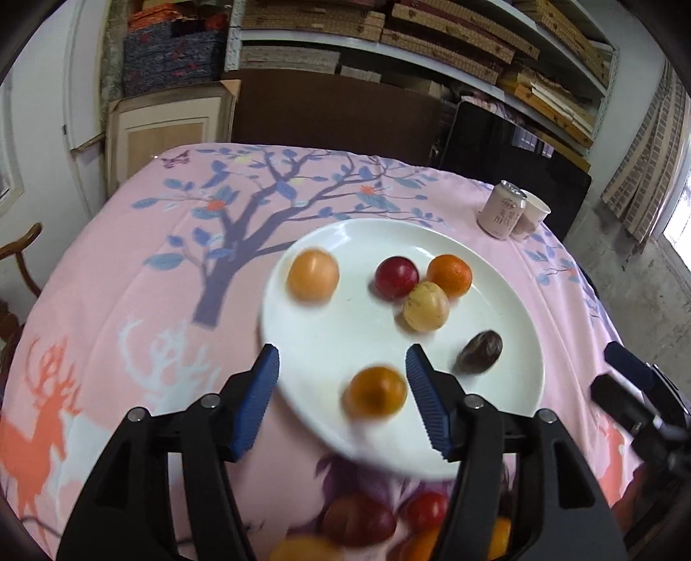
1. How much distance separates the camera from the spot at (379, 262)?
Maybe 27.5 centimetres.
2. How far is the spot at (339, 240) away from the spot at (565, 321)?
Roughly 34.5 centimetres in a straight line.
3. Determine whether the spot at (200, 284) is located at a distance greater than 10 centimetres from the camera. Return a boolean.
True
4. Please identify which of the spot at (339, 240) and the spot at (219, 101) is nearest the camera.
That's the spot at (339, 240).
5. is the spot at (385, 416) further away than 10 centimetres from cam
Return a boolean.
True
6. How far is the spot at (565, 321) from me, looking through this camera?
Estimated at 28.3 centimetres.
